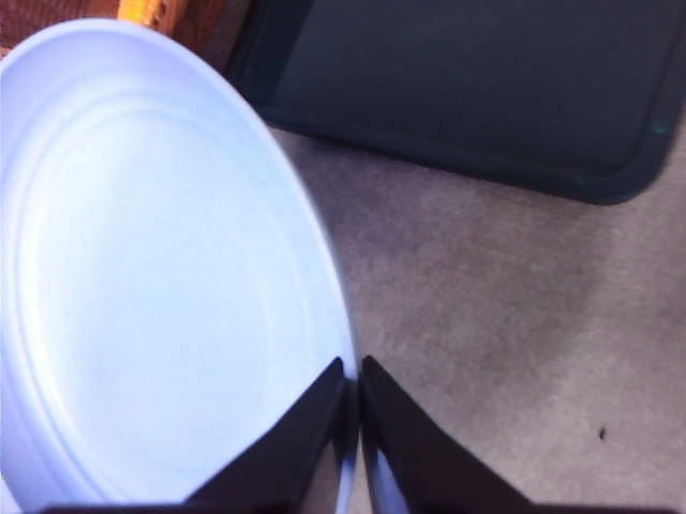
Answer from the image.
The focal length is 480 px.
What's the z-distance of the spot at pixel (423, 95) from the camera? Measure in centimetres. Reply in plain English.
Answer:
The picture puts the spot at pixel (423, 95) at a depth of 28.0 cm.
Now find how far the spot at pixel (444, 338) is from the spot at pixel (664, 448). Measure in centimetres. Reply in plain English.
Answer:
Measured in 3D, the distance from the spot at pixel (664, 448) to the spot at pixel (444, 338) is 10.4 cm.
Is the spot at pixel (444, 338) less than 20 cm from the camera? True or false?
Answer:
False
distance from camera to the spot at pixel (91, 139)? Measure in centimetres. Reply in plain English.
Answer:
The spot at pixel (91, 139) lies at roughly 16.0 cm from the camera.
